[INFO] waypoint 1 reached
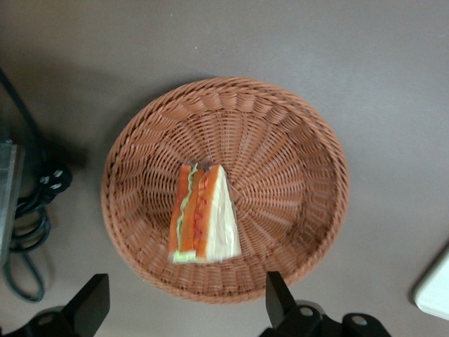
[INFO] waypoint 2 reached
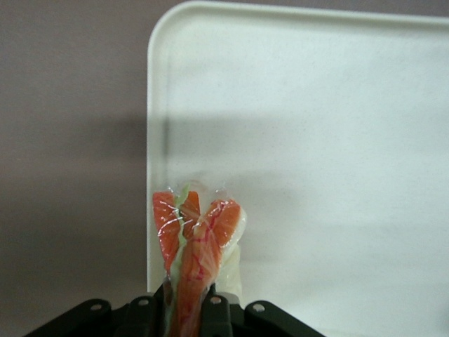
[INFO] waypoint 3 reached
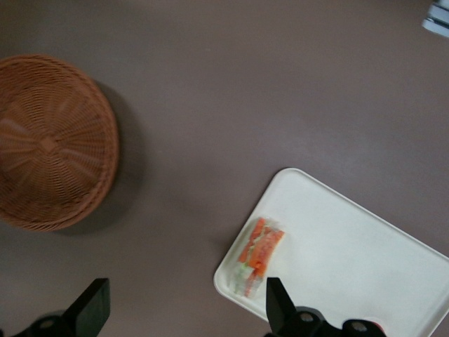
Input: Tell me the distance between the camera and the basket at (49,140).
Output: about 19.0 inches
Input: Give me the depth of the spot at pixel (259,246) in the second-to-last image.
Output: about 8.8 inches
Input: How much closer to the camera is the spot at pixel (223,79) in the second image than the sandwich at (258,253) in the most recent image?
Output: 8.6 inches
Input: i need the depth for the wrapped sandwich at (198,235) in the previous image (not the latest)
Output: about 5.8 inches
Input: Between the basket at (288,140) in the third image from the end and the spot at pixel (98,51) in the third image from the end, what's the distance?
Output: about 9.6 inches
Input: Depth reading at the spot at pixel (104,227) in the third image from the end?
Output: about 14.7 inches
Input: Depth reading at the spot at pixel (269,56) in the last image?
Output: about 17.9 inches
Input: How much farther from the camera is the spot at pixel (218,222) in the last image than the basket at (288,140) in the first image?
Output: 5.6 inches
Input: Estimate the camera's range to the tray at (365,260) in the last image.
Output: about 18.4 inches
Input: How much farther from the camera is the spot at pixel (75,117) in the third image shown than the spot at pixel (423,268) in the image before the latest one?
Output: 10.2 inches
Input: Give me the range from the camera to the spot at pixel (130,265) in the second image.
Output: about 9.7 inches
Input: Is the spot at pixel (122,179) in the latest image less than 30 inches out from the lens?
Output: yes
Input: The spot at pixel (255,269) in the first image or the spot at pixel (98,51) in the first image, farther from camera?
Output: the spot at pixel (255,269) in the first image
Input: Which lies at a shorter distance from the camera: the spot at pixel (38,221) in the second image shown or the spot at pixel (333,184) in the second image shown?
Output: the spot at pixel (333,184) in the second image shown
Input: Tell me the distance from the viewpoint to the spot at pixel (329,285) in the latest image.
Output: about 18.7 inches
